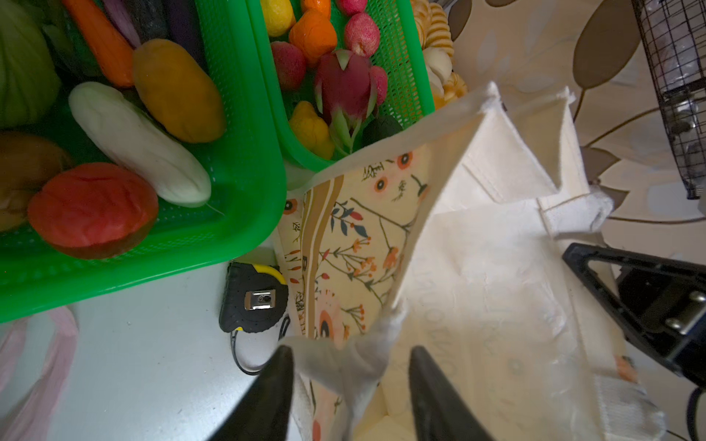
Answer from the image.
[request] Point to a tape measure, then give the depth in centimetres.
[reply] [254, 301], 27.0cm
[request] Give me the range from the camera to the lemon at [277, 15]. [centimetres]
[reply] 31.5
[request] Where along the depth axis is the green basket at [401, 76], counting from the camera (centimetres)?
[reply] 41.0
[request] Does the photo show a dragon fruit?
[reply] Yes
